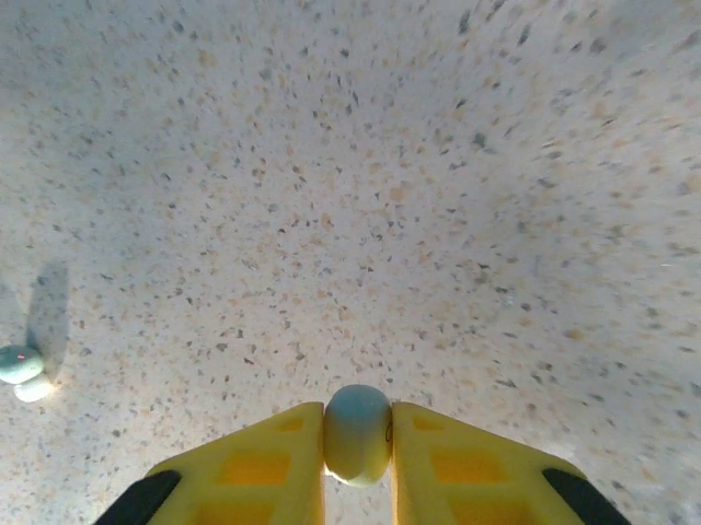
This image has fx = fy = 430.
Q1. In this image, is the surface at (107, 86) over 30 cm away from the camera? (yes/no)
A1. no

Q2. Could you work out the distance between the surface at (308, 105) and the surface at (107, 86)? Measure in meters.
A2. 0.087 m

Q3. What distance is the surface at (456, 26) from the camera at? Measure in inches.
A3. 4.6 in

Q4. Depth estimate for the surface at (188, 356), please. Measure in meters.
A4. 0.161 m

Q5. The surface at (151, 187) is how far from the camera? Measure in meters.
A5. 0.159 m

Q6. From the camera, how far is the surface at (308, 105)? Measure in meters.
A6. 0.134 m

